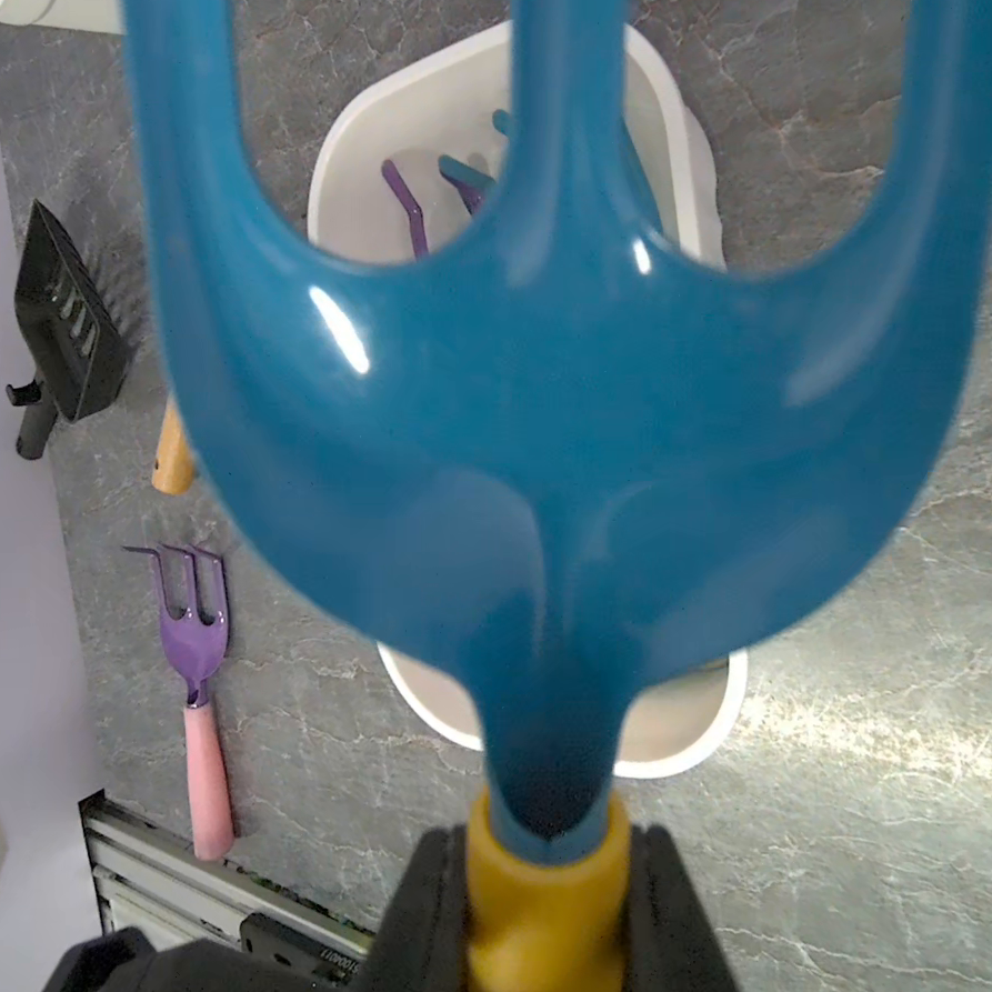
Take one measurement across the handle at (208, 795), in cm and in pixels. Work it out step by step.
Physical size ~ 9.9 cm
Edges: (198, 706), (216, 860)
Apparent size = sqrt((216 - 198)**2 + (860 - 706)**2) = 155 px
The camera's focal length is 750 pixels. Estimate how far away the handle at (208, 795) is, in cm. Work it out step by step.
Distance = focal length * physical size / apparent size = 750 * 9.9 / 155 = 47.9 cm
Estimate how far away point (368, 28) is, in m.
0.35
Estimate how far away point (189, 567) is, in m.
0.49
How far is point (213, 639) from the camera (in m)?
0.48
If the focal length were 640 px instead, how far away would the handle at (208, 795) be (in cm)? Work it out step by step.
Distance = focal length * physical size / apparent size = 640 * 9.9 / 155 = 40.9 cm
